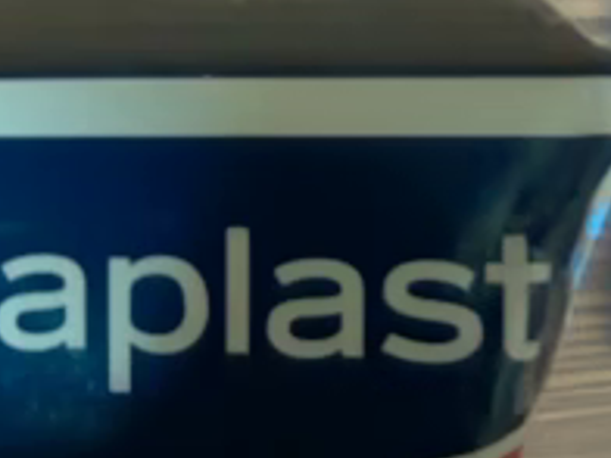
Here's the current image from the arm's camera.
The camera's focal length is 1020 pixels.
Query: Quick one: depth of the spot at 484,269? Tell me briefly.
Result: I'd estimate 58 mm.
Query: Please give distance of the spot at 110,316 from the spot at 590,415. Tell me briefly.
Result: Roughly 265 mm in a straight line.
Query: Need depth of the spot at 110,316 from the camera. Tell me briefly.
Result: Somewhere near 55 mm.
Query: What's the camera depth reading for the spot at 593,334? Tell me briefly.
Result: Looks like 296 mm.
